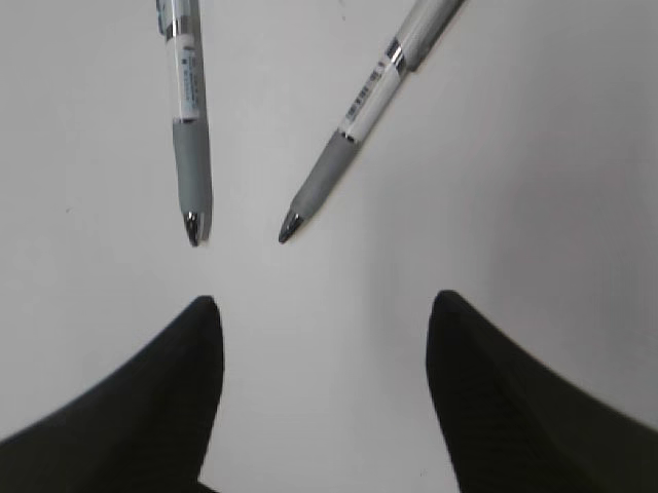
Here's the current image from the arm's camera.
Tell me how far it is between the point at (369,45) and the point at (271,406). Measure in metres.

0.171 m.

what is distance between the point at (583,441) and the point at (68,33)
Measure in metres.

0.238 m.

Does the camera see the point at (271,406) from a shorter distance than the point at (185,326)? (yes/no)

No.

